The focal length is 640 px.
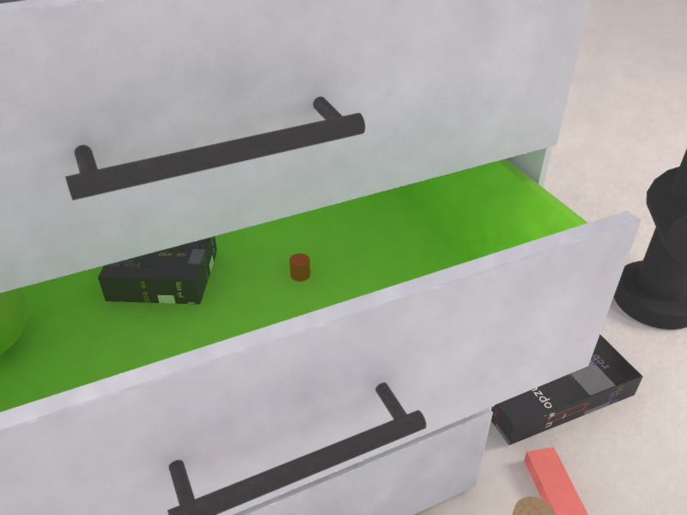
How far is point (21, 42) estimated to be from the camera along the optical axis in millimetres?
267

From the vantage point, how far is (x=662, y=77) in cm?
160.6

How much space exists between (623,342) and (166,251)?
2.198 feet

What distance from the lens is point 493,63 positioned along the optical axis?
38.1cm

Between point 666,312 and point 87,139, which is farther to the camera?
point 666,312

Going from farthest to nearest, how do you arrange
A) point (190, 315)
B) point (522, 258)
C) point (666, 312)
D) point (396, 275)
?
1. point (666, 312)
2. point (396, 275)
3. point (190, 315)
4. point (522, 258)

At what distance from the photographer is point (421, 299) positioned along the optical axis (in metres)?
0.347

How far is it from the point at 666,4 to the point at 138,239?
2.194 meters

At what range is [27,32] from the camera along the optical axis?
266 millimetres

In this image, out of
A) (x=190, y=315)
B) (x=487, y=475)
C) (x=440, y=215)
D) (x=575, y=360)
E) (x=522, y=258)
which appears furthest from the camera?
(x=487, y=475)

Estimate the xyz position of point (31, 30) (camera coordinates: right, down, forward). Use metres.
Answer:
(-0.130, -0.095, 0.266)

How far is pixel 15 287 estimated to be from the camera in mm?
331

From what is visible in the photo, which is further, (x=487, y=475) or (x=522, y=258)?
(x=487, y=475)

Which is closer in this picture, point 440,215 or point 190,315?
point 190,315

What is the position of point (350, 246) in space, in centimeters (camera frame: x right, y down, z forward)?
(0.7, -1.0, 59.3)

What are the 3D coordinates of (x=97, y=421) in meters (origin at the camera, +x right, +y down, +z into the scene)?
(-0.114, 0.076, 0.296)

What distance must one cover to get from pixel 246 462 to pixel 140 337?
0.595ft

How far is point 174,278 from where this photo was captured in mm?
516

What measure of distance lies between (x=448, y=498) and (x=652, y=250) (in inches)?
18.39

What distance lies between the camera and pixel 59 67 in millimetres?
279

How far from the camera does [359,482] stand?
606 millimetres

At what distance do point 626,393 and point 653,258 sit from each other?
20.6 centimetres

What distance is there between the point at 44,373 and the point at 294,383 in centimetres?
23.8
